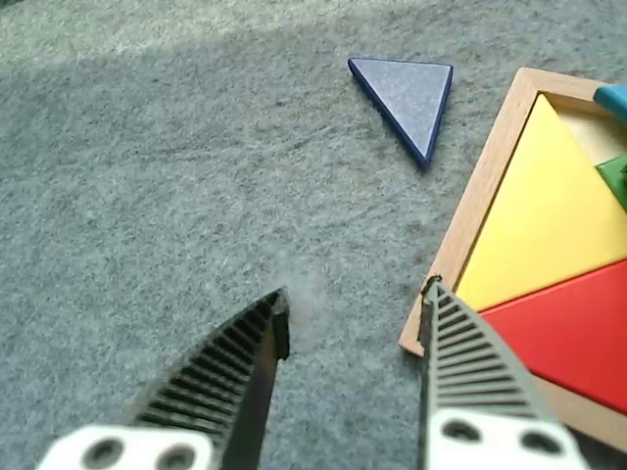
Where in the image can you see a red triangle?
(578, 334)

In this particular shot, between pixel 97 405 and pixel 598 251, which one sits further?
pixel 97 405

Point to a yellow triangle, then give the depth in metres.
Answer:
(549, 216), 0.151 metres

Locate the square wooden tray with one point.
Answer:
(480, 196)

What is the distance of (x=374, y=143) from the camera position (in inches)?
7.57

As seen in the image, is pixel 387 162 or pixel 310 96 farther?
pixel 310 96

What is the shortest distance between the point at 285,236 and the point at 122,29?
184 millimetres

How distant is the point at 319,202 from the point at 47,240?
0.144 metres

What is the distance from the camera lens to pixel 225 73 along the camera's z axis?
0.233 metres

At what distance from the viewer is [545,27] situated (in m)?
0.190

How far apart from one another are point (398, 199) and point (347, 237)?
2.6cm

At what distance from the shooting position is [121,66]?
0.851ft

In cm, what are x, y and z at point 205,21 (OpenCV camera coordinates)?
(-6.1, -12.2, 25.3)

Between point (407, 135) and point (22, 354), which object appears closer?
point (407, 135)

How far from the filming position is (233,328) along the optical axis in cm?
10.6

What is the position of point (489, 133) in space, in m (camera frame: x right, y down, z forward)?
(0.072, -0.041, 0.180)

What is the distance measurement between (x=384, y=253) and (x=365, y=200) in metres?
0.025

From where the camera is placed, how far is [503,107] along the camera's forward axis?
173 millimetres

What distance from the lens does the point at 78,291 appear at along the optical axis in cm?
20.9

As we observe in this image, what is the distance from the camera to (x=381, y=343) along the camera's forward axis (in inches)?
6.35

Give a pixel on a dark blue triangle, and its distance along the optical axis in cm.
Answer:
(407, 93), 18.6 cm
